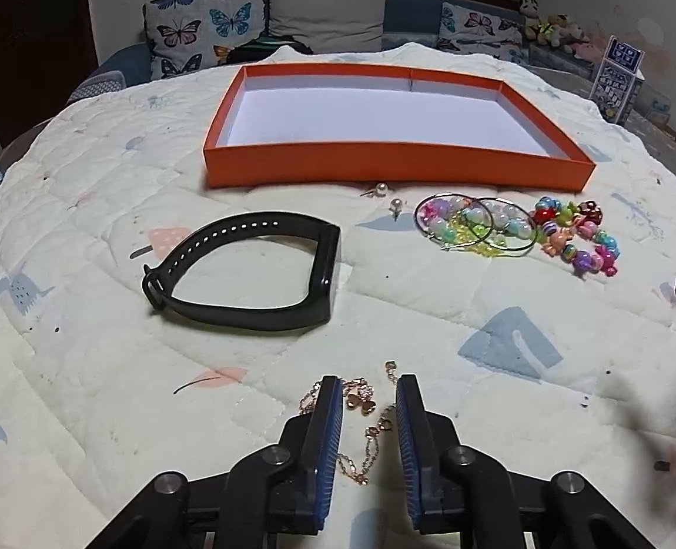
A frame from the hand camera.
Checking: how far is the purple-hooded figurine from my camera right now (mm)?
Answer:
No purple-hooded figurine in view, so I can't say.
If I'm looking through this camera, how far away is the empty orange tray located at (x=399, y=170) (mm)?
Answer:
232 millimetres
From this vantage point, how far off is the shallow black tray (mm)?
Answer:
I can't tell, because I don't see any shallow black tray.
